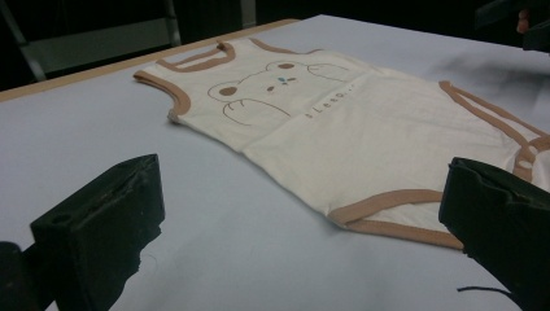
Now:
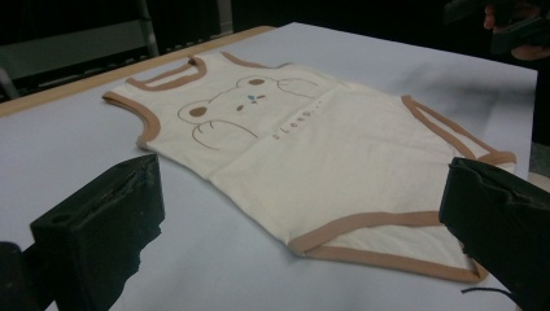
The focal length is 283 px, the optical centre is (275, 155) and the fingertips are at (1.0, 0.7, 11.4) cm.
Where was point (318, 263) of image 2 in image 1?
[361, 236]
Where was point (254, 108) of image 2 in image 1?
[285, 89]
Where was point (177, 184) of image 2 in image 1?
[209, 156]
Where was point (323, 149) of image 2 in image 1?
[359, 128]
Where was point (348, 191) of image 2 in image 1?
[388, 168]
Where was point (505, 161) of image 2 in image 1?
out of view
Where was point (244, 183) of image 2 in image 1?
[278, 156]
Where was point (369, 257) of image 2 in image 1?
[415, 232]
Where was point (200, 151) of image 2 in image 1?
[232, 126]
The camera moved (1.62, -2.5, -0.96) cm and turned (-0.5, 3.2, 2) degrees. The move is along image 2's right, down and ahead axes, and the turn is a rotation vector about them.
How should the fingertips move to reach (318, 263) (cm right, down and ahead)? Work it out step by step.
In image 1: (361, 236)
Lens distortion: small
Without the rotation = (361, 236) rotated by (0.5, -3.2, -2) degrees = (346, 229)
Disparity in y = 229 - 263 = -34 px
Pixels from centre = 229 - 155 = 74 px
Depth = (focal length · move down - pixels from centre · move ahead) / disparity = (283 · (-2.5) - 74 · (-0.96)) / (-34) = (-707.5 - (-71.04)) / (-34) = -636.46 / (-34) = 18.7 cm
Right of the camera = (x - centre x) · depth / focal length = (318 - 275) · 18.7 / 283 = 2.8 cm
Down from the camera = (y - centre y) · depth / focal length = (263 - 155) · 18.7 / 283 = 7.1 cm
From the fingertips = (right, down, depth) - fingertips = (2.8, 7.1, 18.7) - (1.0, 0.7, 11.4) = (1.8, 6.4, 7.3) cm
Would the fingertips close on that exact spot? no
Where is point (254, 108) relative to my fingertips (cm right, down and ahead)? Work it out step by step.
In image 1: (285, 89)
Lens distortion: small
Without the rotation = (285, 89) rotated by (0.5, -3.2, -2) degrees = (267, 86)
Disparity in y = 86 - 108 = -22 px
Pixels from centre = 86 - 155 = -69 px
Depth = (focal length · move down - pixels from centre · move ahead) / disparity = (283 · (-2.5) - (-69) · (-0.96)) / (-22) = (-707.5 - 66.24) / (-22) = -773.74 / (-22) = 35.2 cm
Right of the camera ≈ -2.5 cm
Down from the camera ≈ -6.0 cm
From the fingertips = (right, down, depth) - fingertips = (-2.5, -6.0, 35.2) - (1.0, 0.7, 11.4) = (-3.5, -6.7, 23.8) cm
Would the fingertips close on that exact spot? no
